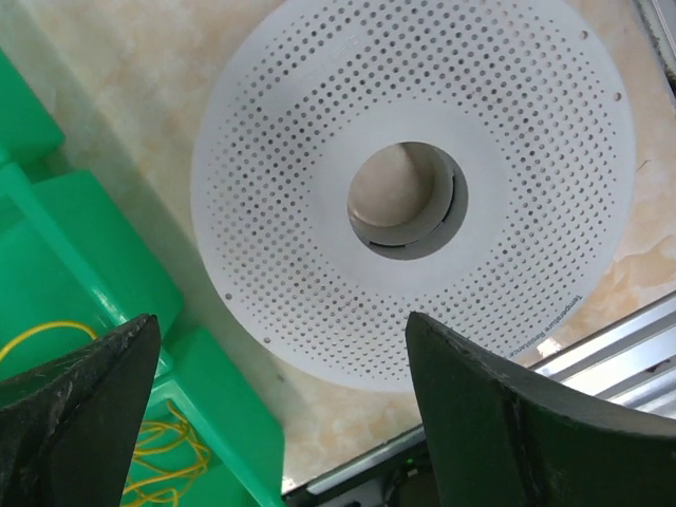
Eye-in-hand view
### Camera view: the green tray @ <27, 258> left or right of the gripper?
left

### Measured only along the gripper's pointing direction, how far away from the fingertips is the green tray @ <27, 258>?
approx. 0.107 m

